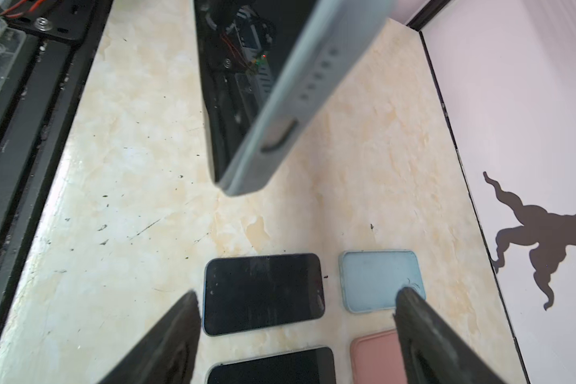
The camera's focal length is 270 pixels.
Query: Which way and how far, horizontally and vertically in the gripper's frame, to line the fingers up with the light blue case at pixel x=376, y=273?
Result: 11.4cm right, then 24.1cm down
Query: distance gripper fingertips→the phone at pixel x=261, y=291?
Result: 24.5cm
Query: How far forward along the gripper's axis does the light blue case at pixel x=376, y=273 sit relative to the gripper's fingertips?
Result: 22.3cm
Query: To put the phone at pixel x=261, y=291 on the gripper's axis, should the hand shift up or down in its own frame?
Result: down
